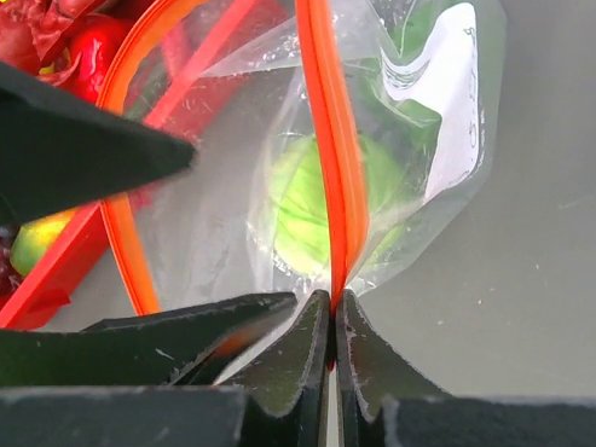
(1) Which way should the end effector shift to line up with the red lobster near <33, 25>, left or right?
Solution: Should be left.
(2) How far must the end effector move forward until its tips are level with the red lobster near <33, 25>?
Solution: 0.269 m along the approach axis.
